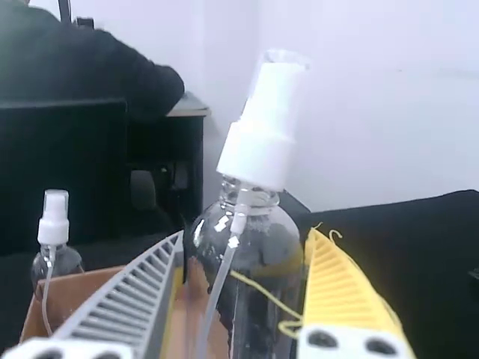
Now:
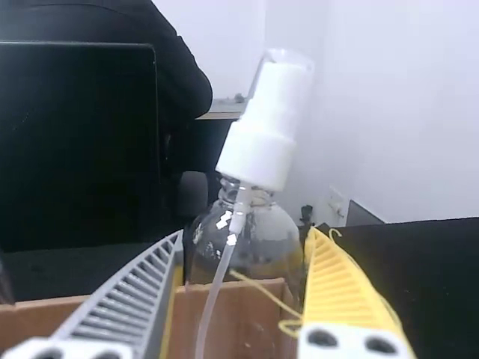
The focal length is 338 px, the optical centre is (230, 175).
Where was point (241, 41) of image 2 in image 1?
[182, 47]
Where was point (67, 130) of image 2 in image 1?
[53, 161]
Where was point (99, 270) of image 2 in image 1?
[96, 259]
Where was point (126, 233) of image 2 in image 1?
[98, 232]
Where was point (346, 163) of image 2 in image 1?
hidden
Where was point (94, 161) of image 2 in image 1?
[73, 182]
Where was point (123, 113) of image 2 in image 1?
[94, 147]
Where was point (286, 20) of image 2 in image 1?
[222, 30]
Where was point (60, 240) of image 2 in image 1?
hidden
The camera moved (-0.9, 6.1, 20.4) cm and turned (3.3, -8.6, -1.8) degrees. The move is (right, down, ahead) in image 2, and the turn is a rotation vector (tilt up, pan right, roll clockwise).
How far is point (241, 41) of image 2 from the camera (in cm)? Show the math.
In image 1: (182, 47)
Lens distortion: small
With the camera's turn undone = (182, 47) rotated by (-3.3, 8.6, 1.8) degrees = (237, 69)
Shift in y = 69 - 41 = 28 px
Pixels from centre = 69 - 175 = -106 px
Depth = (focal length · move down - pixels from centre · move ahead) / shift = (338 · 6.1 - (-106) · 20.4) / 28 = (2061.8 - (-2162.4)) / 28 = 4224.2 / 28 = 150.9 cm
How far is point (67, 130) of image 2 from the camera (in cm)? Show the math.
In image 1: (53, 161)
Lens distortion: small
With the camera's turn undone = (53, 161) rotated by (-3.3, 8.6, 1.8) degrees = (114, 176)
Shift in x = 114 - 67 = 47 px
Pixels from centre = 114 - 230 = -116 px
Depth = (focal length · move right - pixels from centre · move ahead) / shift = (338 · (-0.9) - (-116) · 20.4) / 47 = (-304.2 - (-2366.4)) / 47 = 2062.2 / 47 = 43.9 cm
